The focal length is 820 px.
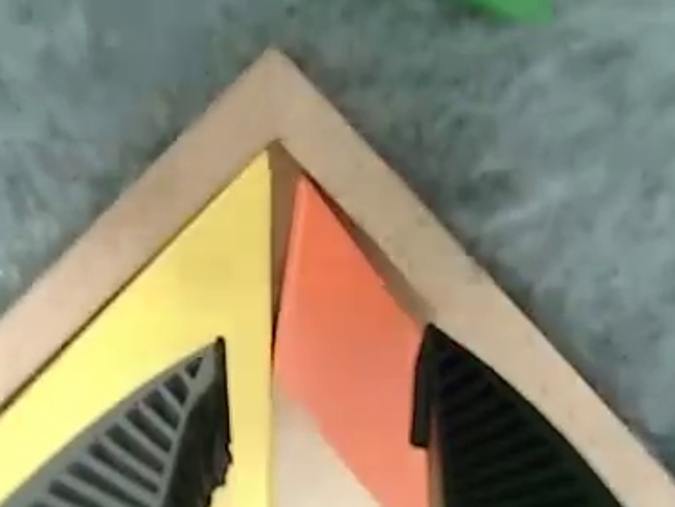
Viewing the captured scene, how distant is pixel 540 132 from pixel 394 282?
0.111ft

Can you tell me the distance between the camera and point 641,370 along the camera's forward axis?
0.491 ft

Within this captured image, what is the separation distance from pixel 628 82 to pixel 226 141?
6.4 cm

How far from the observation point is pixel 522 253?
14.1 cm

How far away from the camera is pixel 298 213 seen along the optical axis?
0.129m

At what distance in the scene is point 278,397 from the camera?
139mm

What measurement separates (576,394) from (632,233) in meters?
0.029

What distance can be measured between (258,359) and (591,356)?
0.194 ft

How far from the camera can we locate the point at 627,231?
141 mm

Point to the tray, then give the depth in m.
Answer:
[87, 266], 0.128 m

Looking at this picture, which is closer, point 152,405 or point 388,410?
point 152,405

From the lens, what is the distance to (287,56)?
128 mm

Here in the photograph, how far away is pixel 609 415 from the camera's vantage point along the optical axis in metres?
0.145

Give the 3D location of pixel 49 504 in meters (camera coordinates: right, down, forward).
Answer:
(-0.031, 0.027, 0.089)

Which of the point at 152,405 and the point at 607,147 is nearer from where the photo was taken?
the point at 152,405

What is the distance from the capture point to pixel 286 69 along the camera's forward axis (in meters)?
0.122

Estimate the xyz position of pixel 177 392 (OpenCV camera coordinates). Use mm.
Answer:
(-21, 19, 110)
